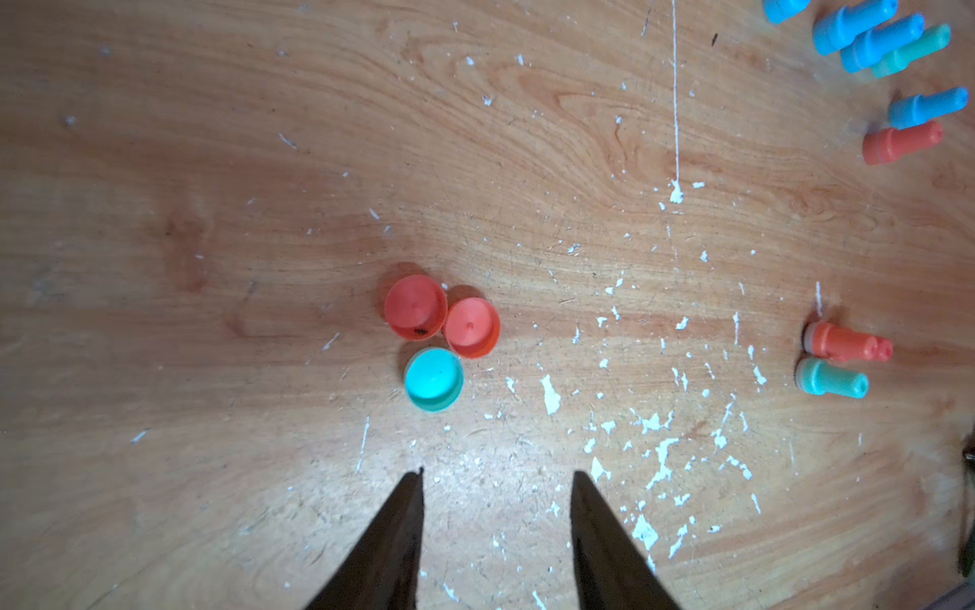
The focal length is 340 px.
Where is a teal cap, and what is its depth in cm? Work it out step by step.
Pixel: (433, 379)
Edge pixels: (406, 370), (462, 389)
Span in the image = √((462 − 406)² + (389 − 370)²) = 59 px
True span ≈ 2.7 cm
Distance = focal length × true span / span in the image = 340 × 2.7 / 59 = 15.6 cm
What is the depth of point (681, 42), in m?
0.211
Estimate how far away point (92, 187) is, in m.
0.113
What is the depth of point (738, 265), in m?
0.237
